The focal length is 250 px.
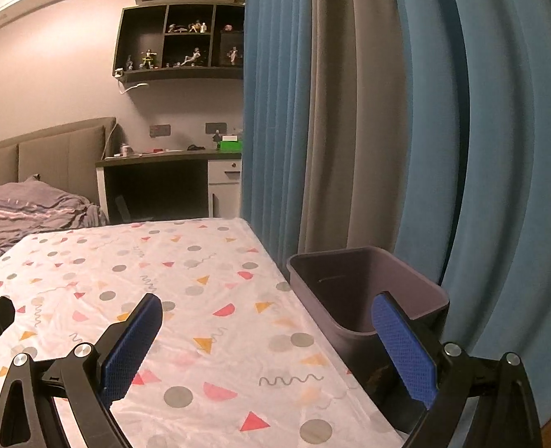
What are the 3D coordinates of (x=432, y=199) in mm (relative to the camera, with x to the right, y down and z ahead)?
(276, -44, 387)

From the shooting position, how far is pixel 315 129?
58.2cm

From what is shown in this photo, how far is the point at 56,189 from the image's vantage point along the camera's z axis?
4.263ft

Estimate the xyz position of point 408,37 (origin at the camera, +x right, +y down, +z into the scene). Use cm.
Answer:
(27.9, -38.2, 36.8)

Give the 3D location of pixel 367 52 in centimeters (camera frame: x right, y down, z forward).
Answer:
(20.1, -36.8, 43.4)

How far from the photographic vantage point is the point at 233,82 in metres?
1.877

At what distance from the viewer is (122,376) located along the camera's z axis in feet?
0.210

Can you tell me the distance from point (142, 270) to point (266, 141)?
0.782 meters

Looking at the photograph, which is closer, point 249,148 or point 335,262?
point 335,262

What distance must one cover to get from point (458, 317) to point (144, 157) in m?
1.595

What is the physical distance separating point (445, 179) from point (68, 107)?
243.6cm

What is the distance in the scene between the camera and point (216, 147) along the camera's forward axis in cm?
194.4

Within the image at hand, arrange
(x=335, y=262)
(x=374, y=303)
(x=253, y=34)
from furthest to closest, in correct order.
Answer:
(x=253, y=34)
(x=335, y=262)
(x=374, y=303)

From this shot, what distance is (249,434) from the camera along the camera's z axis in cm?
18.5

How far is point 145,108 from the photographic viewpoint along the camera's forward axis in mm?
1717

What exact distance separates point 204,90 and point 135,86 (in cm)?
57.9

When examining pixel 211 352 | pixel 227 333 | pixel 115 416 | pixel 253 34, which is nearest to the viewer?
pixel 115 416

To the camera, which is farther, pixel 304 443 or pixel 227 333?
pixel 227 333

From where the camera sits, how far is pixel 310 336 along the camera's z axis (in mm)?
330

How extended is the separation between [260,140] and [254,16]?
0.834 m

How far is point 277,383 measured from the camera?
252 millimetres

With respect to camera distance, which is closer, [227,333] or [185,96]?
[227,333]

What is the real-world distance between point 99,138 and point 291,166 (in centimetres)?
159.1
